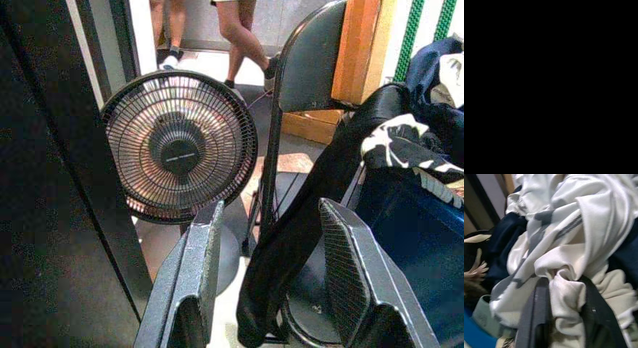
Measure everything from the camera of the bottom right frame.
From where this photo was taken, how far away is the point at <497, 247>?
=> roughly 7.8 in
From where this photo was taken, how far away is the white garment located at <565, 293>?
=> roughly 2.8 in
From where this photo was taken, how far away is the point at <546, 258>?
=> roughly 3.2 in
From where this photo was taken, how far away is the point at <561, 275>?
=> roughly 3.1 in
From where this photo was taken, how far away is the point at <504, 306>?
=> roughly 3.9 in
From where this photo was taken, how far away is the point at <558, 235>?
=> roughly 3.4 in
